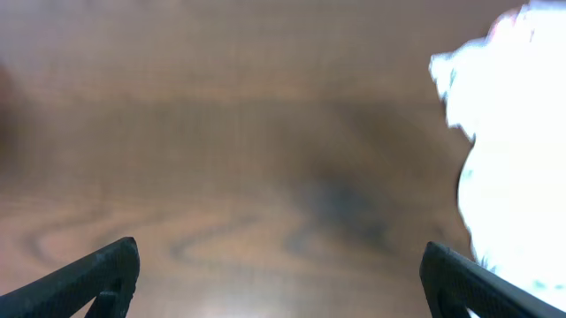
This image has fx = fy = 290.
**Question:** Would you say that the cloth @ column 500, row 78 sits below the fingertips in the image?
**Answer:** No

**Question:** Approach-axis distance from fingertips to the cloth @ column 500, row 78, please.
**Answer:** About 29.6 centimeters

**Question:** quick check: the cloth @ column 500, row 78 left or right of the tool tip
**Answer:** Right

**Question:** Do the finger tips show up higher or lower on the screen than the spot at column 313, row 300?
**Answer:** Higher

